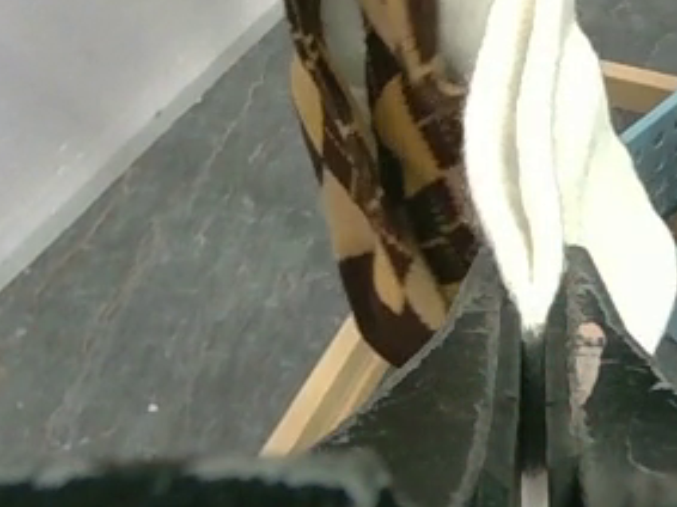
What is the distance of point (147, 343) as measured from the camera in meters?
0.550

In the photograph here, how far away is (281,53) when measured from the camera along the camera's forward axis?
67.2 centimetres

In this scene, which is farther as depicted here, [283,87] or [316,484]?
[283,87]

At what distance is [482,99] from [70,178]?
1.736ft

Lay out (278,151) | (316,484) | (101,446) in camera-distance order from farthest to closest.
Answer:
(278,151), (101,446), (316,484)

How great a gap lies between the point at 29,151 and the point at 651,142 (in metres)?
0.349

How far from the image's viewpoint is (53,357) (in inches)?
21.98

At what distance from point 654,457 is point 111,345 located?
0.498 m

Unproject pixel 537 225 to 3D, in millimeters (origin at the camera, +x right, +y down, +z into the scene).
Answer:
(24, -3, 125)

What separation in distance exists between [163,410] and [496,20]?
40.7 cm

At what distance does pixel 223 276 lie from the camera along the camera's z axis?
567 mm

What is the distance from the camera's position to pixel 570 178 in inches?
5.72

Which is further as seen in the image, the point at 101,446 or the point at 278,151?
the point at 278,151

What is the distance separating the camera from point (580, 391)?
0.092 m

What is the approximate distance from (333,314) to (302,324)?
0.052 feet

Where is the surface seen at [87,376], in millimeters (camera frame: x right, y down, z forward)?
(-118, 58, 546)

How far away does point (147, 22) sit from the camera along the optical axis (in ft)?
2.140

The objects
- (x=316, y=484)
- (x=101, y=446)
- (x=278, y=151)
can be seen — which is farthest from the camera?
(x=278, y=151)

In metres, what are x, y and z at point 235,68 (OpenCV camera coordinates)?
(-0.063, -0.118, 0.673)

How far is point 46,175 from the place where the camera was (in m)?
0.630

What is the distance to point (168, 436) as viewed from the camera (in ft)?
1.684

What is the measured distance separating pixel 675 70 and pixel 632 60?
27 mm
